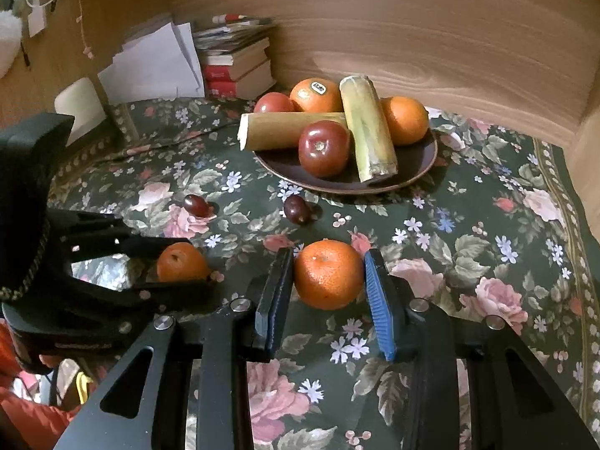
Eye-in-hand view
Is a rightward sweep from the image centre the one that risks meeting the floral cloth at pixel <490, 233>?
Yes.
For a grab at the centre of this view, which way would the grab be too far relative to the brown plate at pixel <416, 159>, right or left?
Left.
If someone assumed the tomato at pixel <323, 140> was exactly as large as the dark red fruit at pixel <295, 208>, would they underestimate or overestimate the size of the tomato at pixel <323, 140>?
Underestimate.
